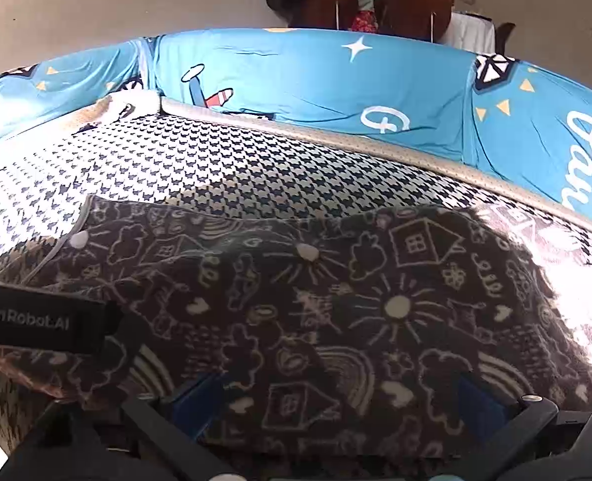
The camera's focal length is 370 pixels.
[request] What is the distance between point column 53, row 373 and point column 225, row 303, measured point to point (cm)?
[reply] 11.0 centimeters
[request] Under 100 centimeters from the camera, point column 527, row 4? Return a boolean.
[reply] false
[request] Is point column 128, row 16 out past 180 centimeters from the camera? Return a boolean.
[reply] false
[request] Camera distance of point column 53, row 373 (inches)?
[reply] 6.3 inches
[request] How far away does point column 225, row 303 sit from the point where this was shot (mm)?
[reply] 215 millimeters
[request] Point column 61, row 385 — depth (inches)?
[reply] 6.1 inches
